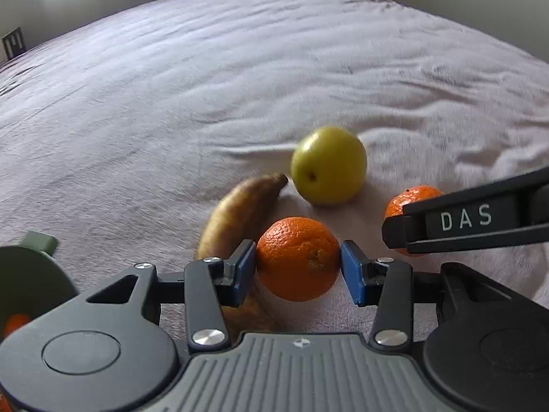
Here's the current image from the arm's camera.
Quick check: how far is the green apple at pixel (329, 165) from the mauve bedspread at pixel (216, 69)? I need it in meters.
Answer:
approximately 0.322 m
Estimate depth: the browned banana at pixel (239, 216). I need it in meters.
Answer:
approximately 0.212 m
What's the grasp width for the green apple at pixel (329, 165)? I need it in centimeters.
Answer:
approximately 6.0 cm
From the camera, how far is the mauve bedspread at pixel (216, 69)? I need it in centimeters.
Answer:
approximately 46.1 cm
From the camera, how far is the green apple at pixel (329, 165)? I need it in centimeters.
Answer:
approximately 22.6 cm
